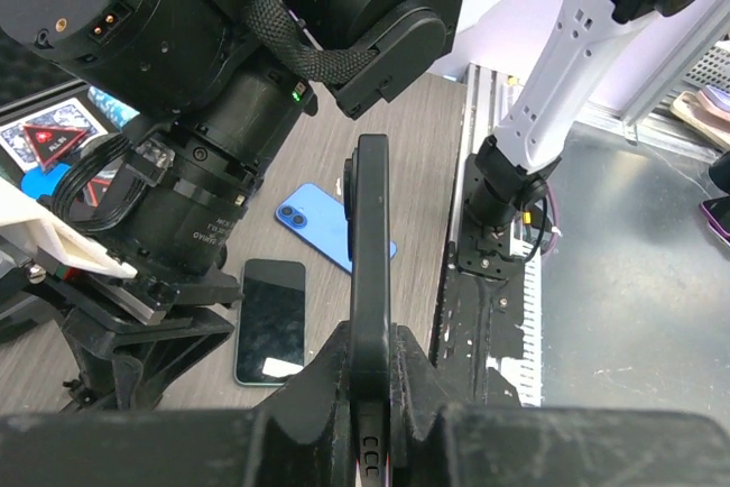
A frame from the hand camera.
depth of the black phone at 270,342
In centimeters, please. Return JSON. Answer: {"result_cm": 51.2}
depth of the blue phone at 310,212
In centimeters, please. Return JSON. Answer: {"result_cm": 60.1}
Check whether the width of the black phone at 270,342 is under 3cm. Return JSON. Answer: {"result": false}
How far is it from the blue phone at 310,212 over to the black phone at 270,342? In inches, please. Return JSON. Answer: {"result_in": 6.9}
